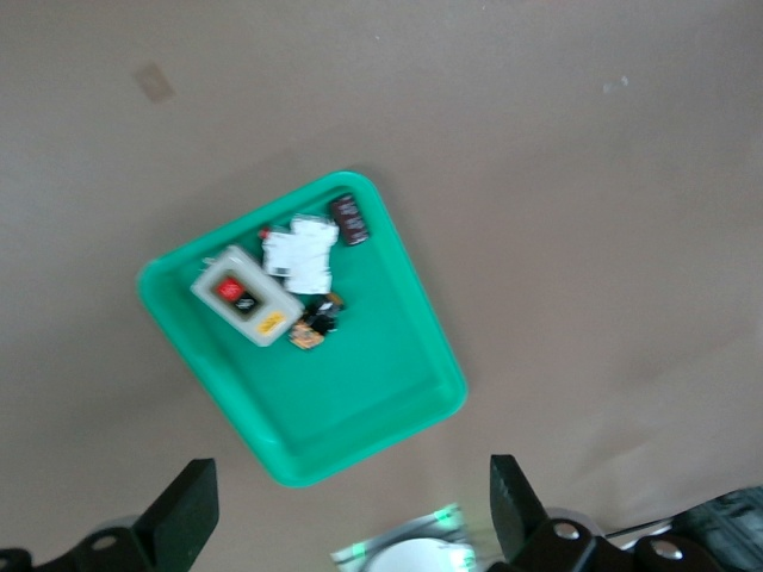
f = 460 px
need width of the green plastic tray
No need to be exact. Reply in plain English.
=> Close to 265 millimetres.
